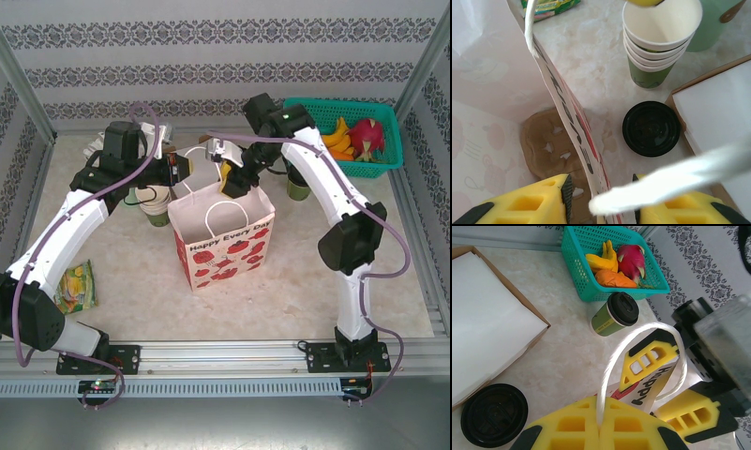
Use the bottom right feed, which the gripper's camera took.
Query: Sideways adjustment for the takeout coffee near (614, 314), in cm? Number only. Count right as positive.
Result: +3.2
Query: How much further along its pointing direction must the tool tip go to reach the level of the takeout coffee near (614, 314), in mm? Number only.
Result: 323
